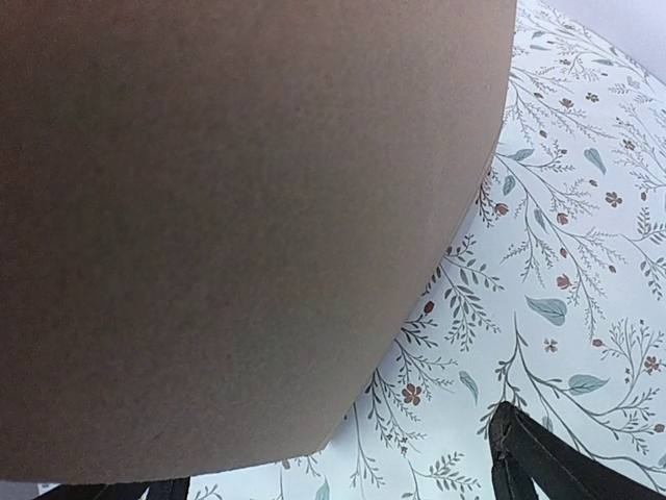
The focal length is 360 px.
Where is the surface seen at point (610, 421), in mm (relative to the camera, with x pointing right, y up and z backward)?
(186, -117, -169)

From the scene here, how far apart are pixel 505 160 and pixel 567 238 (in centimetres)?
9.0

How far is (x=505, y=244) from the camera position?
25.1cm

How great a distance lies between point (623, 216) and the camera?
0.231m

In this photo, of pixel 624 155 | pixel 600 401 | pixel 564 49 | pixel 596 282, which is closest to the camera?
pixel 600 401

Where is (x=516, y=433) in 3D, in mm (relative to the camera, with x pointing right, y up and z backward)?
(48, -49, -76)

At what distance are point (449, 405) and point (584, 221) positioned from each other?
182mm

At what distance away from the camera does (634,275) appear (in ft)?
0.681

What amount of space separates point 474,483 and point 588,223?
0.215 m

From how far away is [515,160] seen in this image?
0.930ft

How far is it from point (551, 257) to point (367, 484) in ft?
0.685

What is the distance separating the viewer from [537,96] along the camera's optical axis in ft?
1.031

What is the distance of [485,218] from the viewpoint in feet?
0.873

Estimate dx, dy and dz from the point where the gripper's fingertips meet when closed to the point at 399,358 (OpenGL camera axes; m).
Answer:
(0.043, -0.023, -0.140)

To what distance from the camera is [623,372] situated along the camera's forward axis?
0.592 ft

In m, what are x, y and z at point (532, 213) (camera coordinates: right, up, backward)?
(0.160, 0.029, -0.257)

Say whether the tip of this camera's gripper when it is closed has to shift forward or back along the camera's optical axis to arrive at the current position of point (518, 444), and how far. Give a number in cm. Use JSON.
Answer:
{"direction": "back", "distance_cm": 1.9}

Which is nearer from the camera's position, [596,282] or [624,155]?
[596,282]

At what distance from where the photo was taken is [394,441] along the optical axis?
207mm

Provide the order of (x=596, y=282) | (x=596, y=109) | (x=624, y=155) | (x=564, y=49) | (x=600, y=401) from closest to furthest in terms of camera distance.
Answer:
(x=600, y=401)
(x=596, y=282)
(x=624, y=155)
(x=596, y=109)
(x=564, y=49)

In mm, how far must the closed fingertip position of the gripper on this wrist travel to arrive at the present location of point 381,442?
140

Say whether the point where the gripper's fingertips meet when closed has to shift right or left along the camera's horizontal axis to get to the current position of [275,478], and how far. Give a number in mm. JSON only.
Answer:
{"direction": "left", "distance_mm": 43}

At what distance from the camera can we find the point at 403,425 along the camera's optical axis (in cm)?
21.0

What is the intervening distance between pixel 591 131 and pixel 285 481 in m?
0.408

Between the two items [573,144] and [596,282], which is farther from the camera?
[573,144]

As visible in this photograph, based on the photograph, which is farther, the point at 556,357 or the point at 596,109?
the point at 596,109

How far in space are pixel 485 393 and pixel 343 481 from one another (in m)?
0.110
